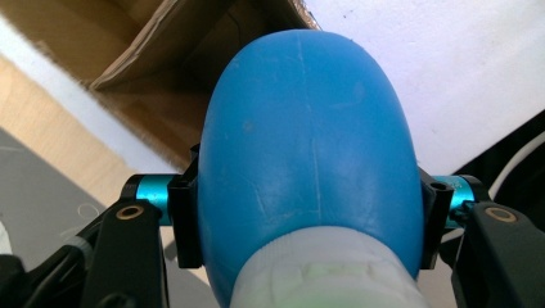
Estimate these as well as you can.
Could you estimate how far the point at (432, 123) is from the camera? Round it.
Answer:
30 cm
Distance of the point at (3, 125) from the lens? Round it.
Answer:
31 cm
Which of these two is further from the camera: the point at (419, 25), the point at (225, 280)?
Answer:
the point at (419, 25)
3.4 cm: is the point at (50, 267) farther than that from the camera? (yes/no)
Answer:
yes
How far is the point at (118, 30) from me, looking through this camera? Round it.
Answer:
21 cm
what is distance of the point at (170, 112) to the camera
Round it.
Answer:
18 cm
